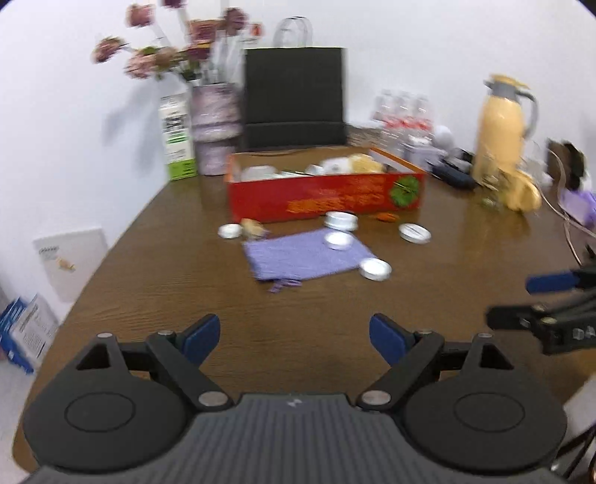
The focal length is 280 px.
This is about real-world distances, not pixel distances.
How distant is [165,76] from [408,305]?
813 millimetres

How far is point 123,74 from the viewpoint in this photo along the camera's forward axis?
0.584 meters

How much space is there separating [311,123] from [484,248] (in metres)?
0.493

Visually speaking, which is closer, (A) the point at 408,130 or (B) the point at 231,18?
(B) the point at 231,18

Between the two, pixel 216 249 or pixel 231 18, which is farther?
pixel 231 18

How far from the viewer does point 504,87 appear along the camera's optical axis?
459mm

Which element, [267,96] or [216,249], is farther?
[267,96]

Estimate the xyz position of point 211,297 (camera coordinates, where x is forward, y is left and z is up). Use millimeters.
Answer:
(281, 89, -51)

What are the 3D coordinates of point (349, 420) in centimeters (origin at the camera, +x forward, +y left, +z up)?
(5.1, -1.2, -3.7)

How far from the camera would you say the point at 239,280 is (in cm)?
30.6

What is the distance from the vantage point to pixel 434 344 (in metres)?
0.086

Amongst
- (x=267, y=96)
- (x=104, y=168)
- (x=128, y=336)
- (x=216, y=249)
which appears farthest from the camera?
(x=104, y=168)

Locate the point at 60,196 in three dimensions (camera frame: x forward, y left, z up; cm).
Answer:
(73.2, 85.8, 19.1)

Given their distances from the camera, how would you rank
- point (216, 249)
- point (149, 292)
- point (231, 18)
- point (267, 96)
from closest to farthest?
point (149, 292), point (216, 249), point (231, 18), point (267, 96)

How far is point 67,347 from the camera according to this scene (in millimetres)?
206

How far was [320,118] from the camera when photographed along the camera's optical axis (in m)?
0.638

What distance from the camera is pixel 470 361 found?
70 millimetres

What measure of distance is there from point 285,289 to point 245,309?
0.049 m

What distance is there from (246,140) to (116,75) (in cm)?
48.8

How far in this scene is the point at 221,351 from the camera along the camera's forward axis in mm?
220

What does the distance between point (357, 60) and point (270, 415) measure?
851 mm

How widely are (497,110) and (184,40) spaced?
33.44 inches

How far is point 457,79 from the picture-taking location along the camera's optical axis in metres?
0.682
